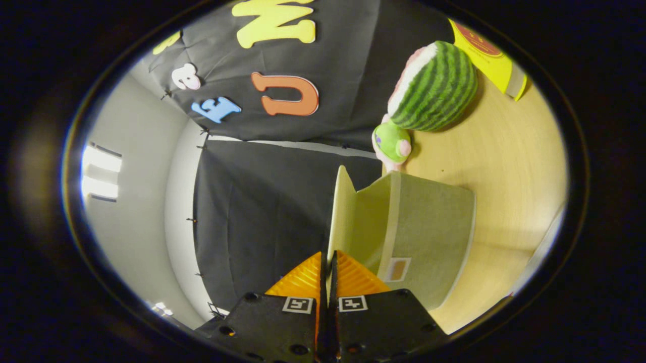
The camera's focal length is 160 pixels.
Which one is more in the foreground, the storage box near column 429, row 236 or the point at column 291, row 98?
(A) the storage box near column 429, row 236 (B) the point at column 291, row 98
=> (A)
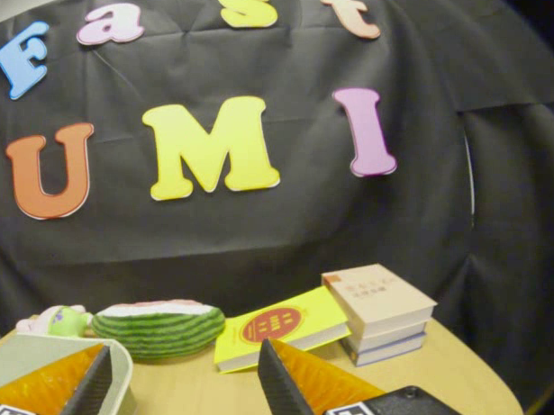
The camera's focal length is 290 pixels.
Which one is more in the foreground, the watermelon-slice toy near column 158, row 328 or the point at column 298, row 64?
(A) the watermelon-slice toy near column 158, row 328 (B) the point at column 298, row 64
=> (A)
